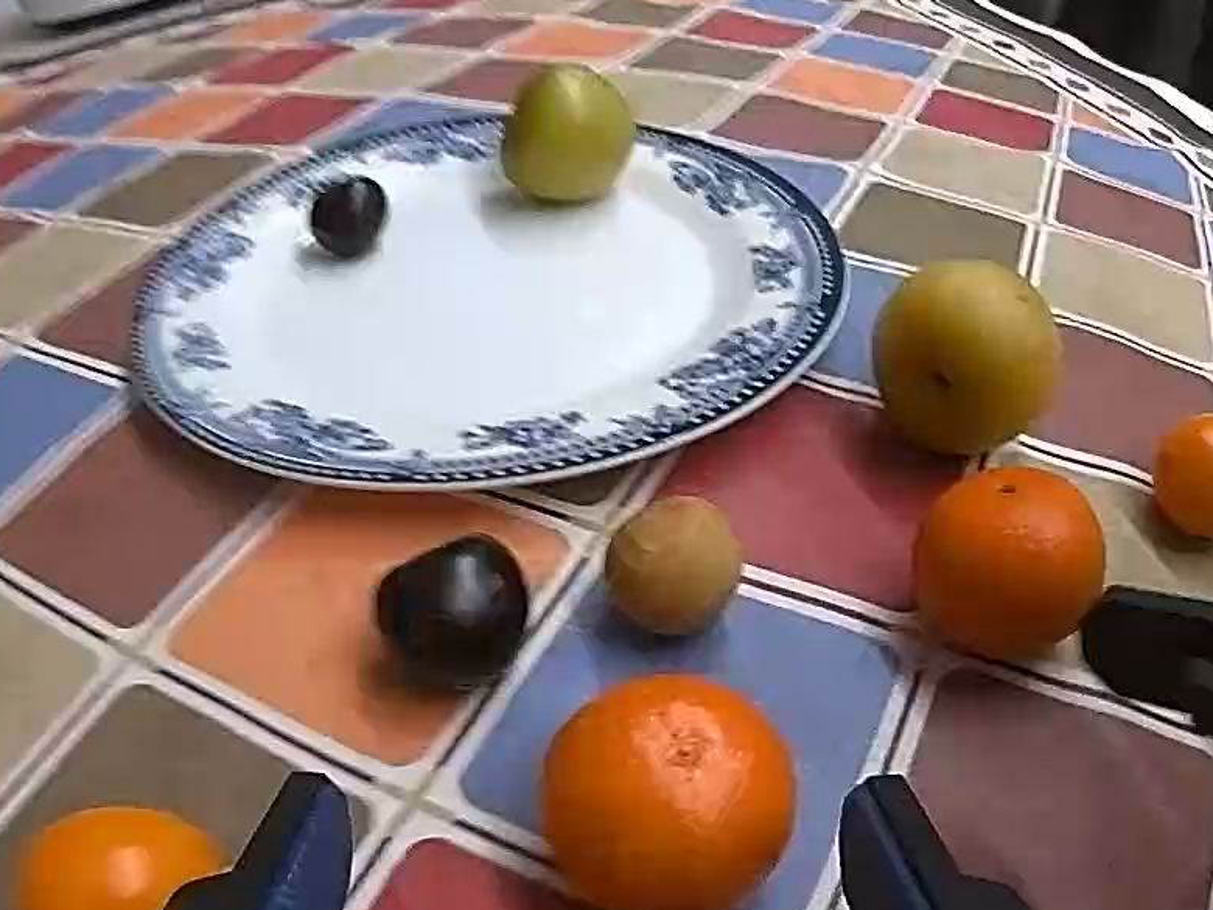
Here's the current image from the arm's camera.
Measured in real life, the narrower of the green fruit located at [566, 147] and the small dark fruit located at [453, 609] is the small dark fruit.
To reach the horizontal middle of the picture, the large yellow-green fruit located at [963, 335] must slide left.
The answer for where the large yellow-green fruit located at [963, 335] is vertically in the image relative to the green fruit located at [566, 147] is down.
